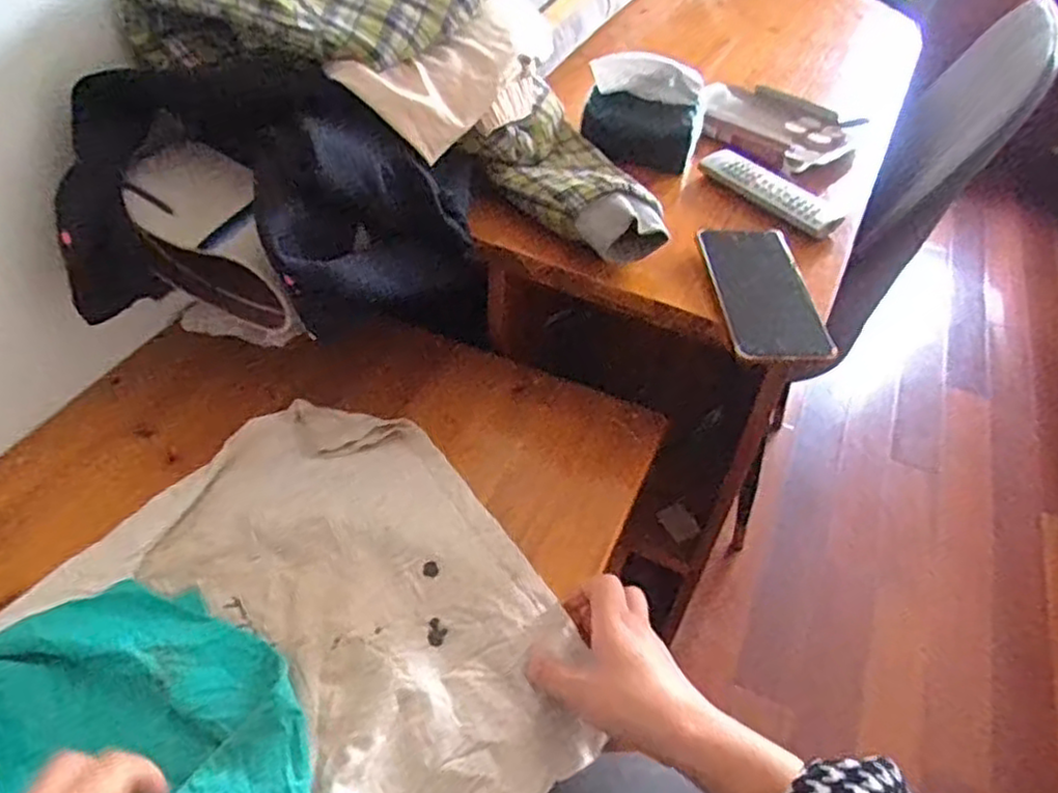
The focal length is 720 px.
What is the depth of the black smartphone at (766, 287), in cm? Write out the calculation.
Edges: (697, 234), (834, 357)
Real span across the view ≈ 15.6 cm
Span in pixels = √((834 − 697)² + (357 − 234)²) = 184 px
Distance = focal length × real span / span in pixels = 720 × 15.6 / 184 = 61.0 cm
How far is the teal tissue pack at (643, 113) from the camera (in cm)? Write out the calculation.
Edges: (582, 113), (705, 113)
Real span across the view ≈ 12.9 cm
Span in pixels = 705 − 582 = 123 px
Distance = focal length × real span / span in pixels = 720 × 12.9 / 123 = 75.5 cm
